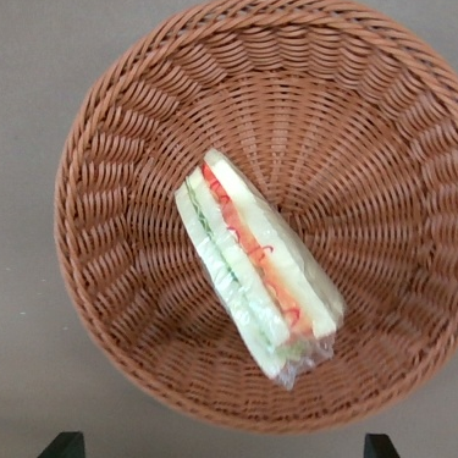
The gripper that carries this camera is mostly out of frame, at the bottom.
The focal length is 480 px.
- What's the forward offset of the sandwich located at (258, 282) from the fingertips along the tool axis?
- Approx. 11.3 cm.
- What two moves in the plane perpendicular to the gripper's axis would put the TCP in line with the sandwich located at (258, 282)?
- Right 1.0 cm, up 3.7 cm.
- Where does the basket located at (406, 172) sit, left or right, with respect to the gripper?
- Right.
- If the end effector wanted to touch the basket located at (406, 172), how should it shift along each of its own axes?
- Right 11.3 cm, up 10.4 cm, forward 18.5 cm.
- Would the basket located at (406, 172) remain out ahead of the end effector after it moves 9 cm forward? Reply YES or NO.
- YES.
